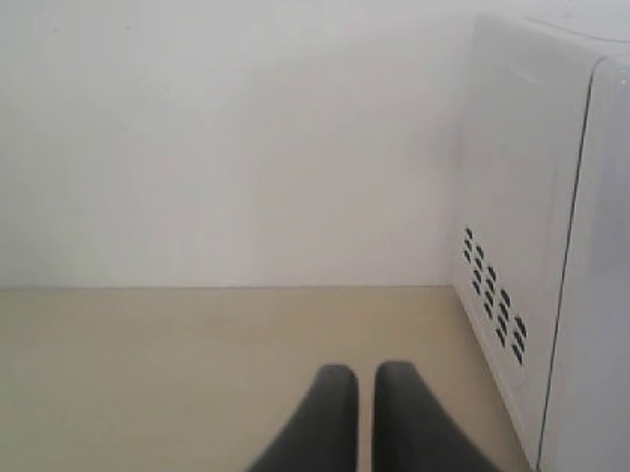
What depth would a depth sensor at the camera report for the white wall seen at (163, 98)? 620 mm
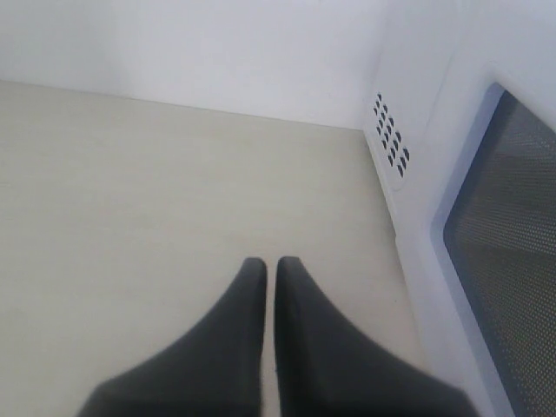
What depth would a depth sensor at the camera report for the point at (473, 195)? 326 mm
